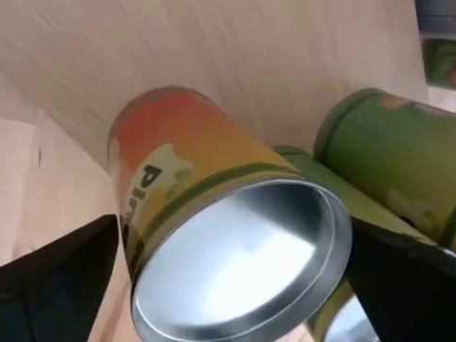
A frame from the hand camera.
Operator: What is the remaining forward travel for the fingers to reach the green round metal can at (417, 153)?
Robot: About 4.3 cm, forward only.
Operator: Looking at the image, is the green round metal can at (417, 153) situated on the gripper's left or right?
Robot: That's right.
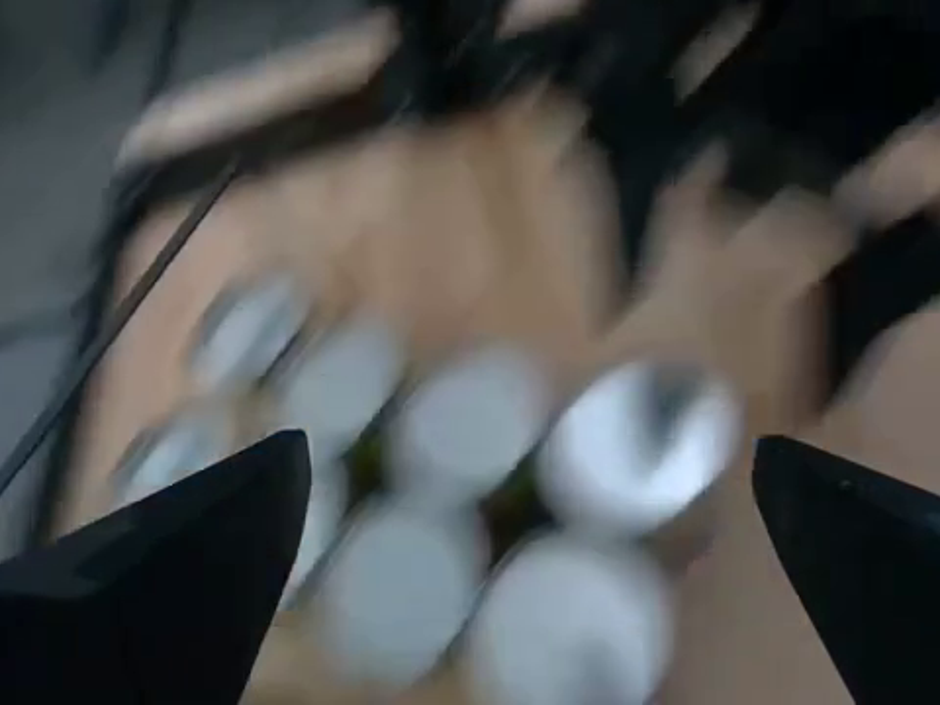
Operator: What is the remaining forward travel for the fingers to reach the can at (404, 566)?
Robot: About 10.5 cm, forward only.
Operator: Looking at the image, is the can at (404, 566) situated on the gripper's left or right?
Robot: That's left.
